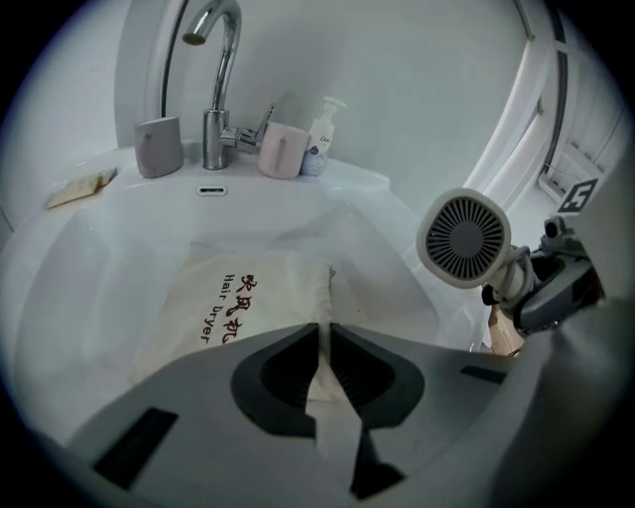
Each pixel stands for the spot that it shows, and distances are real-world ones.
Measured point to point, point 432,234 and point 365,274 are 0.21m apart.
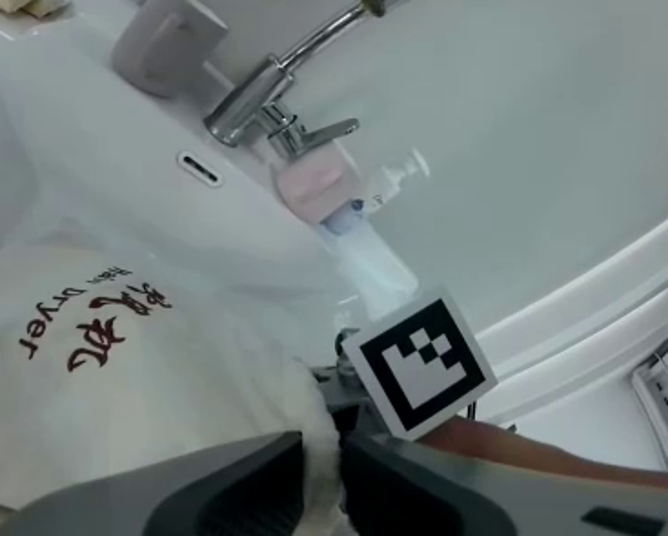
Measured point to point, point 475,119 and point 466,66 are 0.11m apart.
